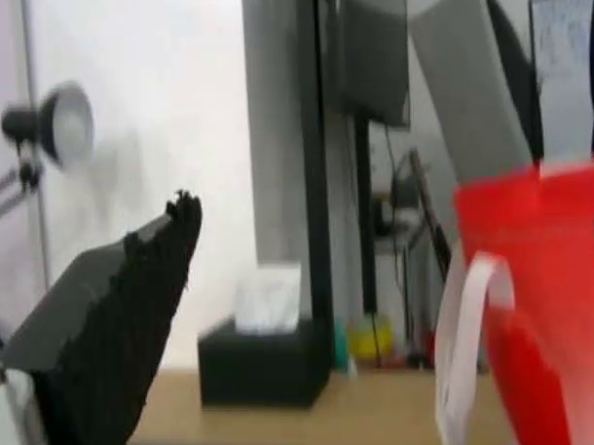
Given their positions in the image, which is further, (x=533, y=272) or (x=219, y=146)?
(x=219, y=146)

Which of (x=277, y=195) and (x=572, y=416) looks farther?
(x=277, y=195)

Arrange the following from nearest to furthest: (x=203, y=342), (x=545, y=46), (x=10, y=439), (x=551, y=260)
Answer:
(x=10, y=439) < (x=551, y=260) < (x=203, y=342) < (x=545, y=46)

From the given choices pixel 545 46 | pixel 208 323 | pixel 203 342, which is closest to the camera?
pixel 203 342

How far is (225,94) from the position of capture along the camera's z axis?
0.98 m

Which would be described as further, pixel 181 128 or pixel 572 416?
pixel 181 128

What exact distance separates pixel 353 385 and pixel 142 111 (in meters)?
0.62

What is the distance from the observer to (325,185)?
105.6 cm

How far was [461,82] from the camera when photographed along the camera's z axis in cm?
176.8

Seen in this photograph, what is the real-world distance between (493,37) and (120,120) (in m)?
1.21

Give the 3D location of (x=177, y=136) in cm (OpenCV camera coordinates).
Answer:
(-24.8, -13.6, 103.0)

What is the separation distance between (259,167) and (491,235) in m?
0.76

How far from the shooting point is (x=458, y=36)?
5.471ft

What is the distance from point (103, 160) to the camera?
1.10 m

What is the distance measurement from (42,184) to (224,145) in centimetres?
46.4

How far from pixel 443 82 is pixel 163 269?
1.90 m

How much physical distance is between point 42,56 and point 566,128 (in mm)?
2339

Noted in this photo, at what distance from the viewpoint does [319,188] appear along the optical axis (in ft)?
3.45

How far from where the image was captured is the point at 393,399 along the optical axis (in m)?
0.79

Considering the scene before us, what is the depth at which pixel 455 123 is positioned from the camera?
1.91 metres

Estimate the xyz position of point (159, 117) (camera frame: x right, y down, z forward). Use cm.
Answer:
(-28.9, -16.8, 104.2)

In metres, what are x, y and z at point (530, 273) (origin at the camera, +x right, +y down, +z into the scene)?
(0.133, 0.022, 0.255)

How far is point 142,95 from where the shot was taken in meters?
1.05
